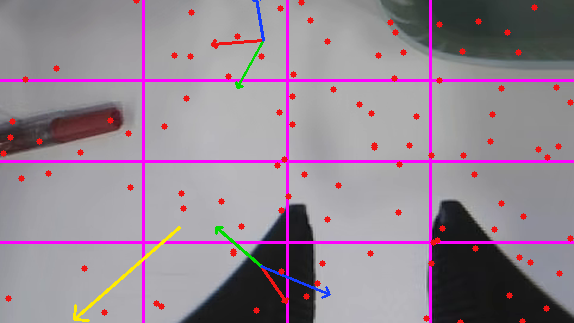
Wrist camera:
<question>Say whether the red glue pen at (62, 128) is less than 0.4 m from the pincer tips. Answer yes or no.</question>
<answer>Yes</answer>
